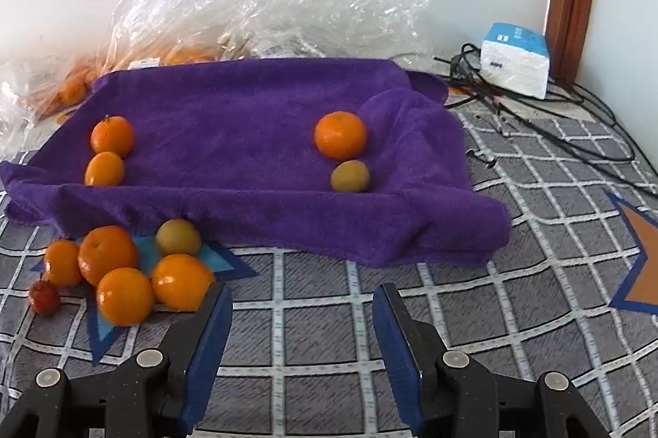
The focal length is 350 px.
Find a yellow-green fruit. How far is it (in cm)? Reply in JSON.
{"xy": [351, 176], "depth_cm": 22.7}
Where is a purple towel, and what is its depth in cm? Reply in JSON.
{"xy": [224, 153], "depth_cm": 28.4}
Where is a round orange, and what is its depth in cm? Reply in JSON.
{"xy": [182, 280], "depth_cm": 17.6}
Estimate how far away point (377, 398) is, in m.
0.15
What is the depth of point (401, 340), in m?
0.08
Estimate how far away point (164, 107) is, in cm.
35.3
